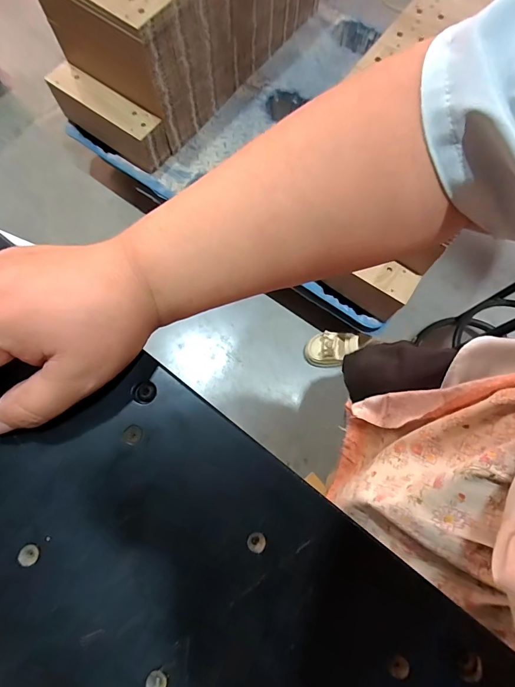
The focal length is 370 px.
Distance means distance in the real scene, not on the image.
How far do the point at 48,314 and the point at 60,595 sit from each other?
0.435 ft

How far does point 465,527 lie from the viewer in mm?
304

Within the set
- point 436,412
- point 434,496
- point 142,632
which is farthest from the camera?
point 436,412

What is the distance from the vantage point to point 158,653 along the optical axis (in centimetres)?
17.1

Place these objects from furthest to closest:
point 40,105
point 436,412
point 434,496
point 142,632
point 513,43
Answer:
point 40,105
point 436,412
point 434,496
point 142,632
point 513,43

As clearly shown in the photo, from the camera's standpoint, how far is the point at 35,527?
7.25 inches

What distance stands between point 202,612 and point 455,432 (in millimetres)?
296

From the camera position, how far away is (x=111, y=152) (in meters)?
1.143

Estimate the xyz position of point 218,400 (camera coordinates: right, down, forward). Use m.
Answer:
(-0.114, 0.167, 1.085)

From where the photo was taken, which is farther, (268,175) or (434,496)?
(434,496)

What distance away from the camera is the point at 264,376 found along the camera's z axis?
3.735 ft

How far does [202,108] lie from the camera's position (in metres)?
1.111

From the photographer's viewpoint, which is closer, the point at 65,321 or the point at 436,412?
the point at 65,321

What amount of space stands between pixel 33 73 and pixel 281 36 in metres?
0.922

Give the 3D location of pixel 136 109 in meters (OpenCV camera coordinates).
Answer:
(-0.328, -0.637, 1.016)

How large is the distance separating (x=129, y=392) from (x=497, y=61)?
0.736ft

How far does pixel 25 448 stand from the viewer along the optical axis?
0.643ft

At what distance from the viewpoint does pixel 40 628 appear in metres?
0.172

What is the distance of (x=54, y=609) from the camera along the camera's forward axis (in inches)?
6.87

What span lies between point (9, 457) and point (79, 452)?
0.121 ft

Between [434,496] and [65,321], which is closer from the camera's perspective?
[65,321]

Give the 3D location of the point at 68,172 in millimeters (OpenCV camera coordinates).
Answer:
(-651, -589, 1282)

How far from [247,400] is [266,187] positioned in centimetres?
94.9
